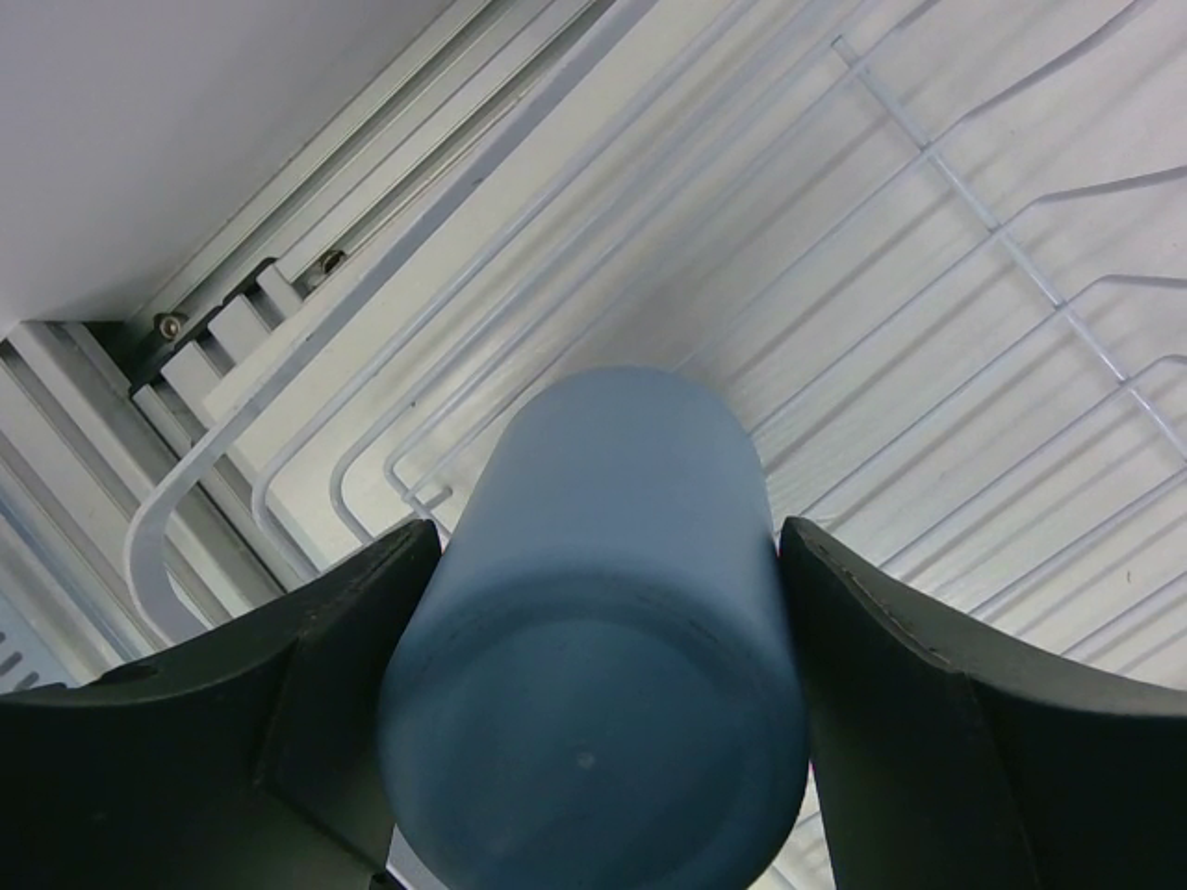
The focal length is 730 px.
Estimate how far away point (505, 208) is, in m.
0.249
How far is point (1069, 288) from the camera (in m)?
0.226
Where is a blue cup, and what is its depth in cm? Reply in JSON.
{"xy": [596, 727], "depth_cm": 10.6}
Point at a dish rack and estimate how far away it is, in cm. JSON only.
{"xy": [893, 221], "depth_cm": 23.0}
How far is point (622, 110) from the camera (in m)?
0.237
